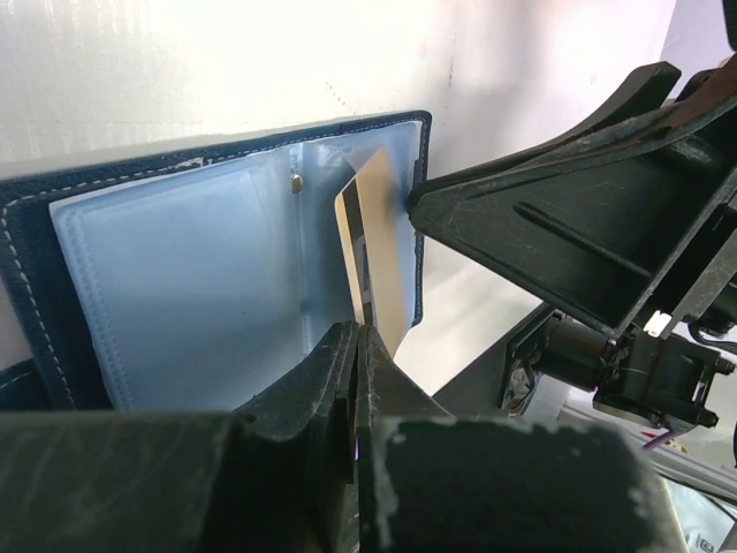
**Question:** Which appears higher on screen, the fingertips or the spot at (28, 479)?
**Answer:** the fingertips

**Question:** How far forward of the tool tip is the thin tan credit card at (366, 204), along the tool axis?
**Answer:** about 38 millimeters

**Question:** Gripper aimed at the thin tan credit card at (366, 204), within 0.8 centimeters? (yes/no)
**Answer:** no

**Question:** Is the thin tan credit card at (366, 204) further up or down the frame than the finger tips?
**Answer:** up

